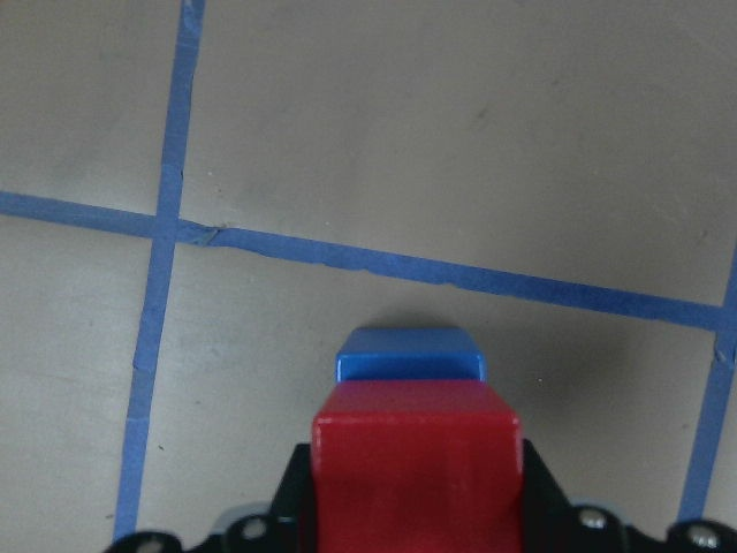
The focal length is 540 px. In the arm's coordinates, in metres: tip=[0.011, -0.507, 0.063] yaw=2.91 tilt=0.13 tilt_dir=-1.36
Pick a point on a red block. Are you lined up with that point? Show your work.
Red block: at (418, 457)
Where the gripper would land: (410, 469)
Gap right in the picture ~ 0.002 m
Gap up in the picture ~ 0.012 m
Picture right, in the arm's axes = (cos(yaw), sin(yaw)) = (cos(2.91), sin(2.91)) = (-0.973, 0.230)
Picture up, in the arm's axes = (-sin(yaw), cos(yaw)) = (-0.230, -0.973)
Move = gap right * picture right + gap up * picture up = 0.002 * (-0.973, 0.230) + 0.012 * (-0.230, -0.973) = (-0.005, -0.011) m
New position = tip + move = (0.011, -0.507) + (-0.005, -0.011) = (0.006, -0.518) m
Length of the move = sqrt((-0.005)**2 + (-0.011)**2) = 0.012 m
Lined up (within 0.02 m)? 0.012 < 0.02, so yes
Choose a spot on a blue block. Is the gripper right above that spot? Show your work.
Blue block: at (374, 354)
Where the gripper would land: (410, 469)
Gap right in the picture ~ -0.011 m
Gap up in the picture ~ 0.032 m
Picture right, in the arm's axes = (cos(yaw), sin(yaw)) = (cos(2.91), sin(2.91)) = (-0.973, 0.230)
Picture up, in the arm's axes = (-sin(yaw), cos(yaw)) = (-0.230, -0.973)
Move = gap right * picture right + gap up * picture up = -0.011 * (-0.973, 0.230) + 0.032 * (-0.230, -0.973) = (0.003, -0.034) m
New position = tip + move = (0.011, -0.507) + (0.003, -0.034) = (0.014, -0.541) m
Length of the move = sqrt(0.003**2 + (-0.034)**2) = 0.034 m
Lined up (within 0.02 m)? 0.034 >= 0.02, so no
